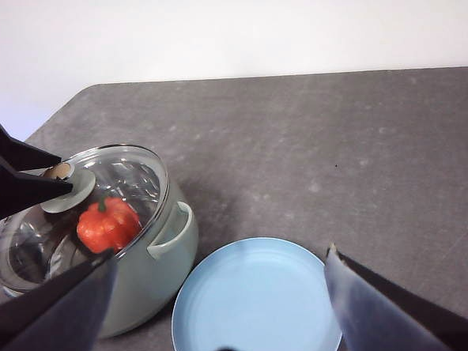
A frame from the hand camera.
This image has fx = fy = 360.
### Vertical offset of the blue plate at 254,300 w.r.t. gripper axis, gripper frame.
8.4 inches down

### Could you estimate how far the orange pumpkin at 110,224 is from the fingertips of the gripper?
Approx. 14.3 inches

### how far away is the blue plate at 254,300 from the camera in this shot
Approx. 17.3 inches

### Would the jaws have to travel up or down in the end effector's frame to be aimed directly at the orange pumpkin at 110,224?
Down

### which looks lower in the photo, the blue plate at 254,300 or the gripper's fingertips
The blue plate at 254,300

